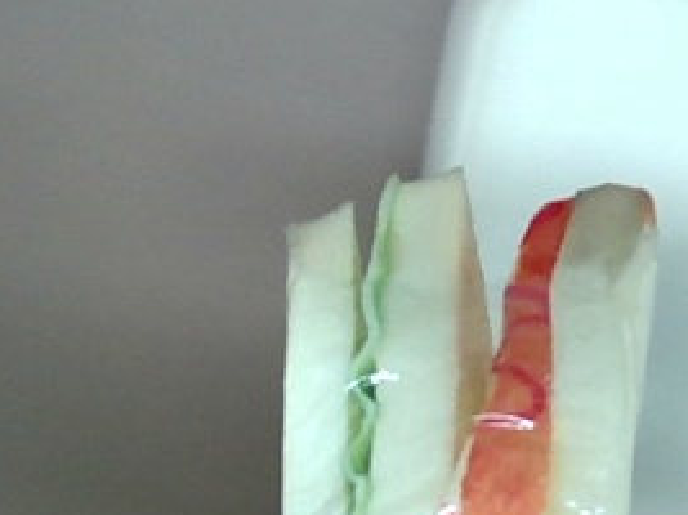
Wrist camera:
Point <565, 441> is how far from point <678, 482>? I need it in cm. Somewhere around 24.6 centimetres.
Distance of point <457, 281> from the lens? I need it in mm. It's roughly 150 millimetres from the lens.
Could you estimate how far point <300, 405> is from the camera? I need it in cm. Approximately 14.5 centimetres.
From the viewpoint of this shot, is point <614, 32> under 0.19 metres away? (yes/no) No.
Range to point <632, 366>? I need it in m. It's roughly 0.137 metres from the lens.
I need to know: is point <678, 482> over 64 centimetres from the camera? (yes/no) No.
